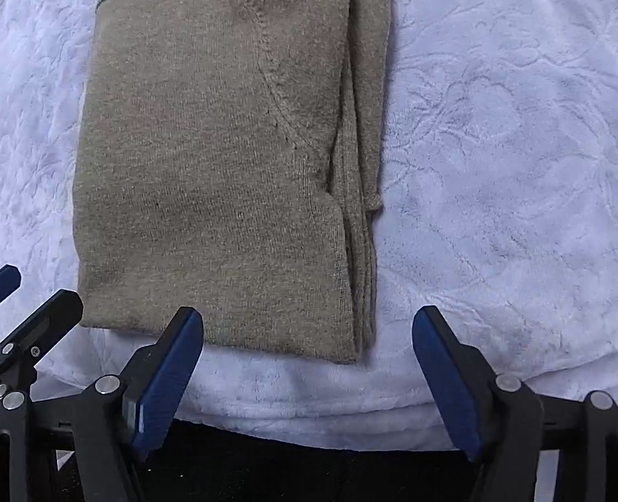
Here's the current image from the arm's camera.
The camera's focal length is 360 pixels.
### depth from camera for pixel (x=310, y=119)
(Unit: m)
0.160

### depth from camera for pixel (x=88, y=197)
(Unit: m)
0.186

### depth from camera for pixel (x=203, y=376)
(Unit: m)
0.215

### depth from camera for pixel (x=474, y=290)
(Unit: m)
0.169

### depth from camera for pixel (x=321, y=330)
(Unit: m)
0.173

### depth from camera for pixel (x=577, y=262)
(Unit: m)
0.153

